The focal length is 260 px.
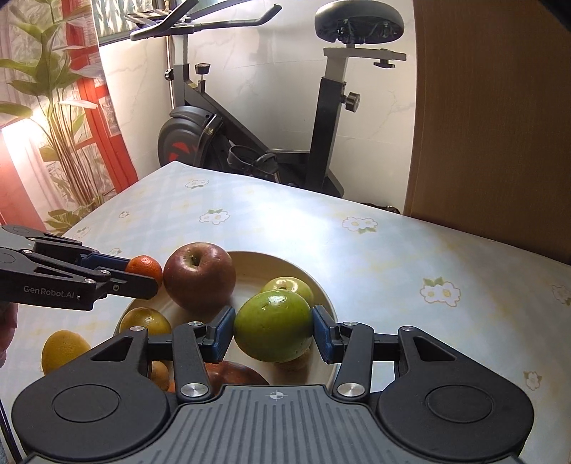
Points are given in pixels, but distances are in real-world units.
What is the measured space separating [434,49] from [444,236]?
236 millimetres

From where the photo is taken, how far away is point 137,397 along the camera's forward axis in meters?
0.05

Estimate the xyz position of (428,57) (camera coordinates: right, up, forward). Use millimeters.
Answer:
(178, 224, 211)

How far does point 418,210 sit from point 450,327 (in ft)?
0.67

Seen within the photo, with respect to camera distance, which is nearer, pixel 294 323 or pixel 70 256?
pixel 294 323

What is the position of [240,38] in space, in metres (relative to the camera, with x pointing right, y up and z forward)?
(-0.146, 0.888, 0.856)

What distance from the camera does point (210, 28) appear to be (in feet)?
2.45

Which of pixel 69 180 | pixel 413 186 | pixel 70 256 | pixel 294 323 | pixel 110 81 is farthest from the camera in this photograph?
pixel 110 81

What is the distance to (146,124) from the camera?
1097 millimetres

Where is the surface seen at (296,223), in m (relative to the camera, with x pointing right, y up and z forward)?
(0.027, 0.033, 0.344)

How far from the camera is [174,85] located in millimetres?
826

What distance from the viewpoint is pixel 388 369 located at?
0.567ft

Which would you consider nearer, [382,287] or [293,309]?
[293,309]

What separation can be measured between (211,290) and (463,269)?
0.27m

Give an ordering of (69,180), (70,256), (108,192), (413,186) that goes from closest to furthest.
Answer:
(70,256) → (413,186) → (69,180) → (108,192)

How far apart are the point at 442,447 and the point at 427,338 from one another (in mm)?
49

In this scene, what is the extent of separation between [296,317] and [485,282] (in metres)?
0.24

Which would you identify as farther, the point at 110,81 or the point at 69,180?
the point at 110,81

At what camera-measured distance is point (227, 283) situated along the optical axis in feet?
0.73

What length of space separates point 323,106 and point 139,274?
638 mm

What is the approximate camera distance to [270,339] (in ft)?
0.41

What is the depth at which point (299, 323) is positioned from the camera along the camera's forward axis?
5.00 inches

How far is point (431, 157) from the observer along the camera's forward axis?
0.955 ft
